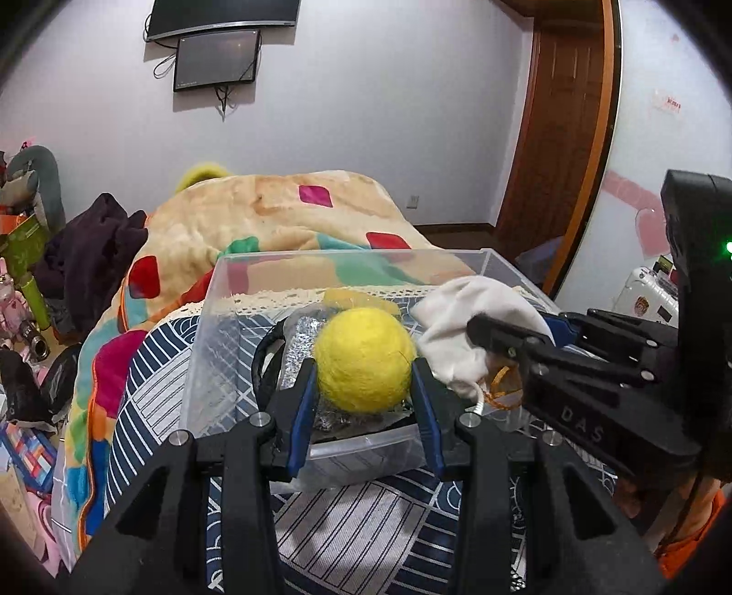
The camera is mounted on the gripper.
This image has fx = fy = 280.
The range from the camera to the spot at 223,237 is 52 cm.
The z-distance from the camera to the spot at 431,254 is 26 cm.
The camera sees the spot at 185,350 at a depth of 20 cm.
